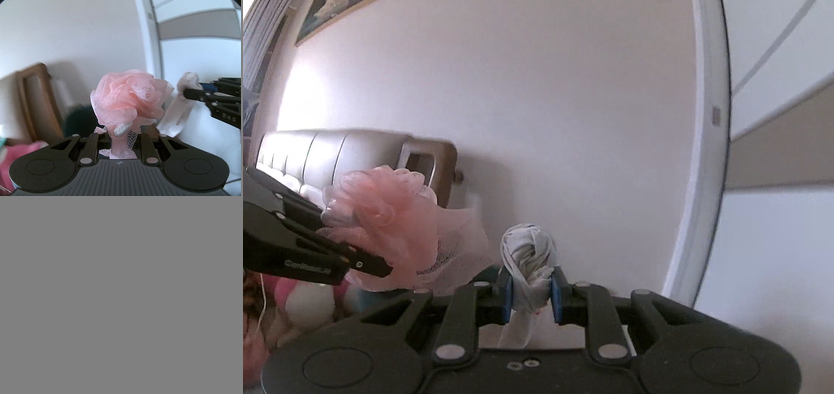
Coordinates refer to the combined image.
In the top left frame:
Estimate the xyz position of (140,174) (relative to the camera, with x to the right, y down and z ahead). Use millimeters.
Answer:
(10, 39, 50)

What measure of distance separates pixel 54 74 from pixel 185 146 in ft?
1.69

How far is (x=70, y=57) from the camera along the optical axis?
1.413ft

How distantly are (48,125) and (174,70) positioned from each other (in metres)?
0.65

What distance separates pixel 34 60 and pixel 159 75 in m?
0.63

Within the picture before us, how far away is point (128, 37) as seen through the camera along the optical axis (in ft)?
1.62

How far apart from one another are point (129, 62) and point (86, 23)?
284mm

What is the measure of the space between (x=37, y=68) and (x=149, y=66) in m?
0.52

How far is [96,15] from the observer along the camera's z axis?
41.4 cm

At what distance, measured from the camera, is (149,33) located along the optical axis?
0.50m

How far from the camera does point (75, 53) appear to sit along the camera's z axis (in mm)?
434

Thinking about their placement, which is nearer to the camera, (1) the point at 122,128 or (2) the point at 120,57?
(1) the point at 122,128

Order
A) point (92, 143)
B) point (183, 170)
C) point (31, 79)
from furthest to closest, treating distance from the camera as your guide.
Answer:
point (31, 79), point (92, 143), point (183, 170)

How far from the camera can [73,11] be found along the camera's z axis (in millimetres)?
368

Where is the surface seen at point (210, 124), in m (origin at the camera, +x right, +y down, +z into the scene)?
(0.410, 0.111, 0.392)

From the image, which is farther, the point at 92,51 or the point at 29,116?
the point at 92,51

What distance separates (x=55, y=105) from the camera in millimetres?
377

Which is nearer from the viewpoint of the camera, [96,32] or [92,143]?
[92,143]

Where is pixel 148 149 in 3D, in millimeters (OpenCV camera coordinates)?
(19, 34, 72)

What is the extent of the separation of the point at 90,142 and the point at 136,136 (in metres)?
0.04

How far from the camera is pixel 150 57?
54.0cm

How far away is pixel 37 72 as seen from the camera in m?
0.32

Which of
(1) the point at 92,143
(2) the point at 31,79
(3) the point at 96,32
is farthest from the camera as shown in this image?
(3) the point at 96,32
